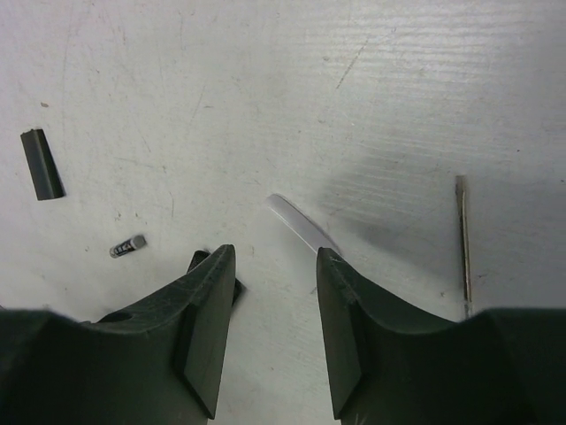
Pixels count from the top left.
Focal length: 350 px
Query: Where's the battery relative to the claw, left or right?
Result: Confirmed: left.
